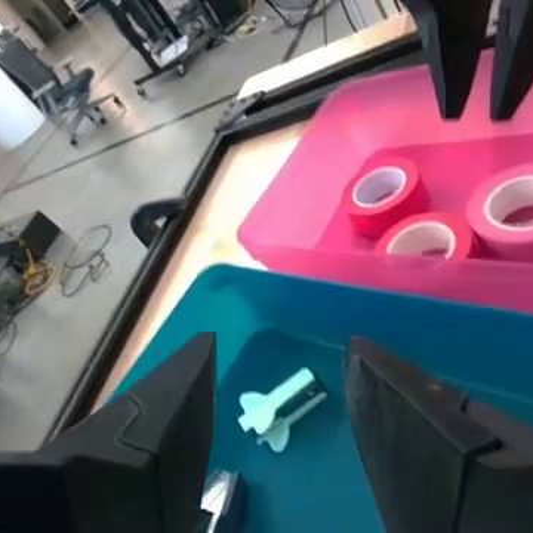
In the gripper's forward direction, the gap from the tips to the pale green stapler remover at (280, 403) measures 14.5 centimeters.
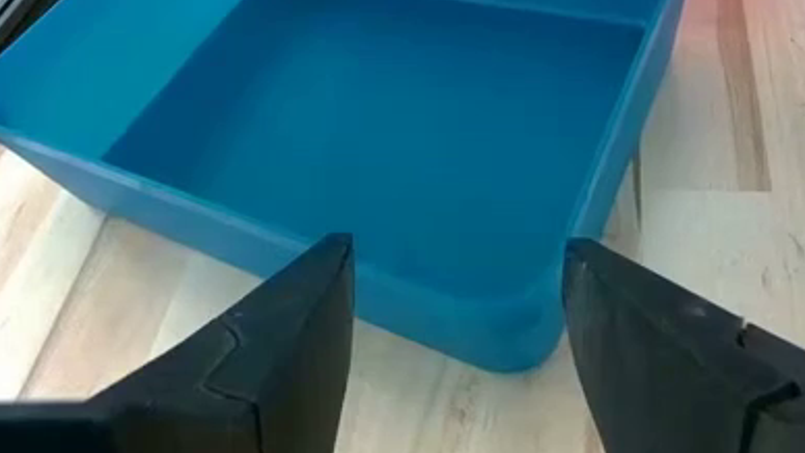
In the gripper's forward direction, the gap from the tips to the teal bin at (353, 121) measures 19.3 centimeters.
